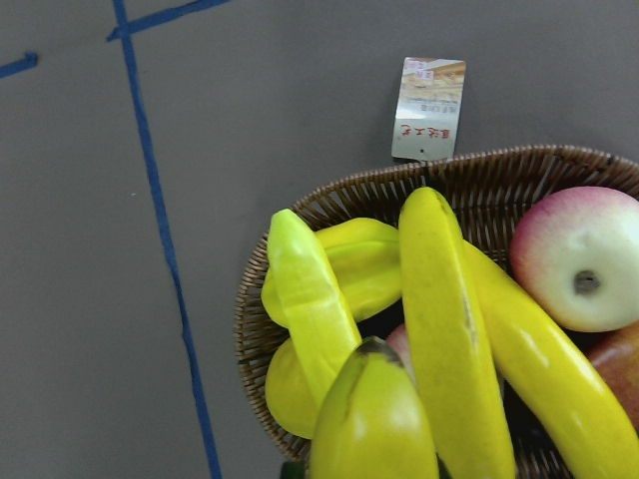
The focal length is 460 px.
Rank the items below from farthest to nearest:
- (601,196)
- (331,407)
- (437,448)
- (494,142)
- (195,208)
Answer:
(195,208)
(494,142)
(601,196)
(437,448)
(331,407)

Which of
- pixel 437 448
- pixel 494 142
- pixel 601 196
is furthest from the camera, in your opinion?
pixel 494 142

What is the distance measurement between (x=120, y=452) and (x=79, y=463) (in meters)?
0.047

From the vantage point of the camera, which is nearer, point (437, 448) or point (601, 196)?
point (437, 448)

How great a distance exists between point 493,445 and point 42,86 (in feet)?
1.440

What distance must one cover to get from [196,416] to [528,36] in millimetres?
387

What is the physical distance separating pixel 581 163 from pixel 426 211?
9.8 cm

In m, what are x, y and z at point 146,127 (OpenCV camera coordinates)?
(-0.144, -0.092, 0.382)

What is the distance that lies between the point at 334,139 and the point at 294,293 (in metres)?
0.143

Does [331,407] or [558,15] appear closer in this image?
[331,407]

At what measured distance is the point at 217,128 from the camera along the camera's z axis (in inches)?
14.50

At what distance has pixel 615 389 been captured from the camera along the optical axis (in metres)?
0.260

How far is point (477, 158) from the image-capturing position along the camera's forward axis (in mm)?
283

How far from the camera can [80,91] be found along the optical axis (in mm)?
393

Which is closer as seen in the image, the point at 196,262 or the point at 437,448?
the point at 437,448

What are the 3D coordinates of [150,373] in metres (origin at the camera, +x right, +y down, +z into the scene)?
(-0.147, 0.117, 0.397)

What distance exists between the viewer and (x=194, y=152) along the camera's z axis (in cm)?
37.4

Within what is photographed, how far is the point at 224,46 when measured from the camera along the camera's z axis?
1.189 feet

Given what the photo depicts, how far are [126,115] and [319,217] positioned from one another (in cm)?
19.5

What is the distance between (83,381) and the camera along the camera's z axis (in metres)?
0.413

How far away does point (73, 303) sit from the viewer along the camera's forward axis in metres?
0.410

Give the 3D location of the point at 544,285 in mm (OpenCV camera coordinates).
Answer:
(123, 26, 253)

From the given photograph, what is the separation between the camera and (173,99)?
1.230 feet
